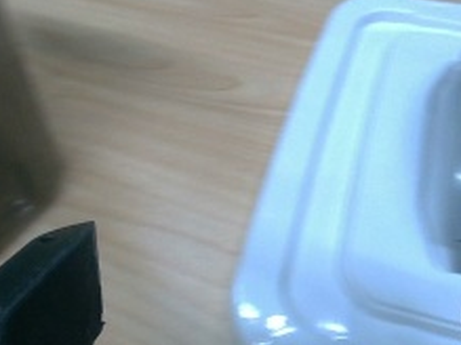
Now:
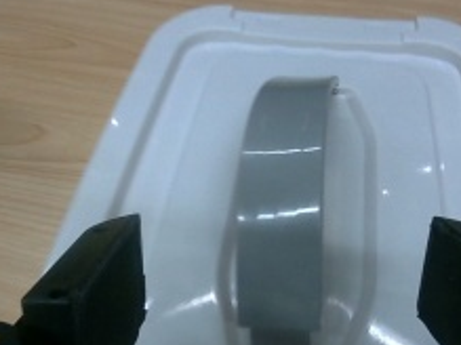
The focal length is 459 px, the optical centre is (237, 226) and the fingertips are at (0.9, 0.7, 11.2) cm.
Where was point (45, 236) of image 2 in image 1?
[252, 164]
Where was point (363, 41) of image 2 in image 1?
out of view
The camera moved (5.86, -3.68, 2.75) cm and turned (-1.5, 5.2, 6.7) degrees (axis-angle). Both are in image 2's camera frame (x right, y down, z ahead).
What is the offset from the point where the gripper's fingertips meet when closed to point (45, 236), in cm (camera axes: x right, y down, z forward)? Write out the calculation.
In image 1: (252, 164)
Lens distortion: small
With the camera's turn undone = (252, 164) rotated by (1.5, -5.2, -6.7) degrees = (202, 153)
Parallax in x = 202 − 45 = 157 px
Pixels from centre = 202 − 237 = -35 px
Depth = (focal length × move right − pixels from centre × move ahead) / parallax = (459 × 5.86 − (-35) × 2.75) / 157 = (2689.74 − (-96.25)) / 157 = 2785.99 / 157 = 17.7 cm
Right of the camera = (x − centre x) × depth / focal length = (45 − 237) × 17.7 / 459 = -7.4 cm
Down from the camera = (y − centre y) × depth / focal length = (236 − 226) × 17.7 / 459 = 0.4 cm
From the fingertips = (right, down, depth) − fingertips = (-7.4, 0.4, 17.7) − (0.9, 0.7, 11.2) = (-8.3, -0.3, 6.5) cm
Between the fingers? no
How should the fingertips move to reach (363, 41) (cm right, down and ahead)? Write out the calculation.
In image 1: out of view, so can't triangulate
Depth ≈ 23.2 cm
Right of the camera ≈ 6.4 cm
Down from the camera ≈ -9.5 cm
From the fingertips = (right, down, depth) − fingertips = (6.4, -9.5, 23.2) − (0.9, 0.7, 11.2) = (5.5, -10.2, 12.0) cm
Between the fingers? no
